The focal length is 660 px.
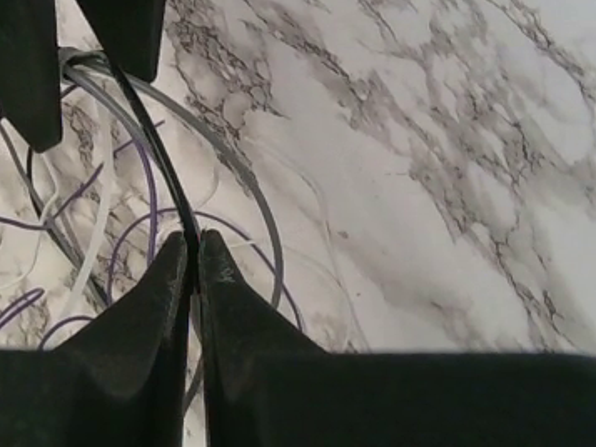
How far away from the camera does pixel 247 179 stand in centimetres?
36.7

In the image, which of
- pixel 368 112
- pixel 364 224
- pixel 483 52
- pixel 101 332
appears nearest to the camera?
pixel 101 332

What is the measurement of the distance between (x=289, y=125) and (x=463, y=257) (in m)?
0.124

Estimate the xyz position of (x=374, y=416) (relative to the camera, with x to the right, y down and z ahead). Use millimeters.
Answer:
(4, 9, 33)

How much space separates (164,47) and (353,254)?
0.165 meters

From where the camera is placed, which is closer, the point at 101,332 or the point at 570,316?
the point at 101,332

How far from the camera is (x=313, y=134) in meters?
0.390

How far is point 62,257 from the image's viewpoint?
1.052 ft

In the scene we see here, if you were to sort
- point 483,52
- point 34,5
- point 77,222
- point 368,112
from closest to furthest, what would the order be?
point 34,5 < point 77,222 < point 368,112 < point 483,52

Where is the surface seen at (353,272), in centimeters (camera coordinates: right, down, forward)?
(2.9, 2.6, 36.5)

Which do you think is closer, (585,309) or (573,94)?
(585,309)

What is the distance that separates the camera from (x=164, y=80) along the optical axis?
375 mm

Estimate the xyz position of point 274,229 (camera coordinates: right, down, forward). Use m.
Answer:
(-0.013, 0.003, 0.361)

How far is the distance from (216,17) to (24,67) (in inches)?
10.03

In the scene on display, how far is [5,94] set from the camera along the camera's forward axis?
0.172 metres

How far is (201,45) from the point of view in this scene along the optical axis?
0.390m

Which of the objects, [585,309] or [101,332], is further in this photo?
[585,309]

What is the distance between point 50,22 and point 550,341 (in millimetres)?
322

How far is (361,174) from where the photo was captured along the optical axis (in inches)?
15.34

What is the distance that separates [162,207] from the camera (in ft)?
1.136

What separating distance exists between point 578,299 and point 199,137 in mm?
234

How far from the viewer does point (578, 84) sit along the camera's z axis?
0.465 m

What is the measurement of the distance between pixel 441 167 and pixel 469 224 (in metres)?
0.038
